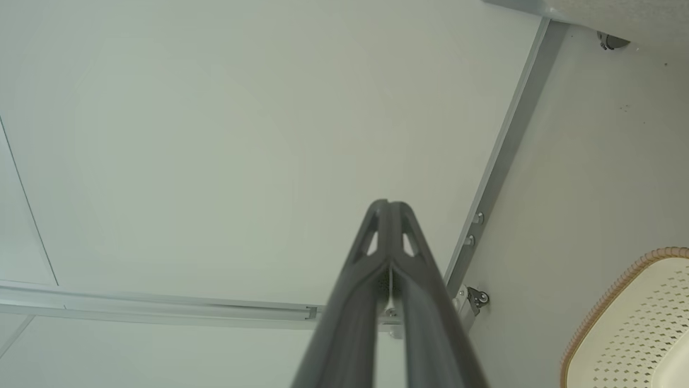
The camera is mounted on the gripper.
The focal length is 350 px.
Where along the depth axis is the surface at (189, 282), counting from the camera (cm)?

107.3 cm

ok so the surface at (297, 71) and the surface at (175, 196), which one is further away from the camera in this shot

the surface at (175, 196)

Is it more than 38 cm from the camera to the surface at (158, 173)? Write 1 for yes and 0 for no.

1

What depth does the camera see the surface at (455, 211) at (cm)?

96.6 cm

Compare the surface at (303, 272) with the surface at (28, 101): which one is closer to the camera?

the surface at (28, 101)

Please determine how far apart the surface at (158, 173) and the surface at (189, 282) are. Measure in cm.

36.4 cm

